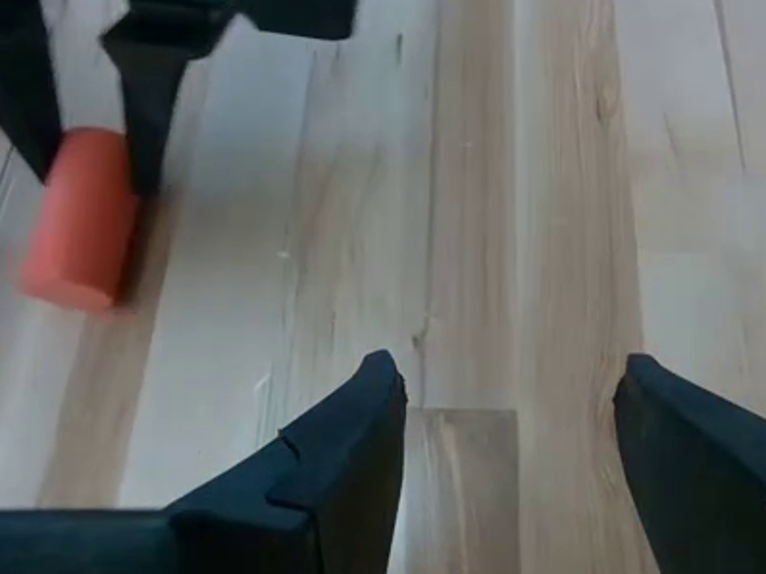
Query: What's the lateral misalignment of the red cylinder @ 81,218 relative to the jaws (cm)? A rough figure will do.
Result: Left: 14 cm.
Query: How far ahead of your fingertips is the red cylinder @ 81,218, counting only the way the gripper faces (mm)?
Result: 112 mm.
